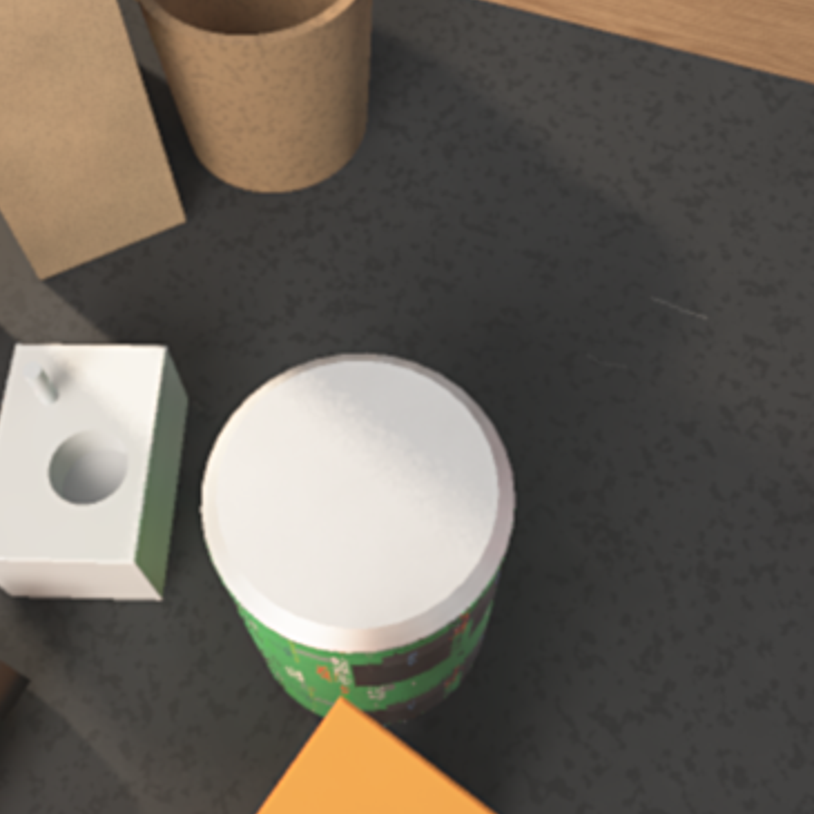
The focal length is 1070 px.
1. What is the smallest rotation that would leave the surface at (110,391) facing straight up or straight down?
About 0°
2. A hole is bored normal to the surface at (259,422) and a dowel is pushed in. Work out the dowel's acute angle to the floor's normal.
About 1°
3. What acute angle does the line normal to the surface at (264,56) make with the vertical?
About 88°
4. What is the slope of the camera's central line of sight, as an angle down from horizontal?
About 65°
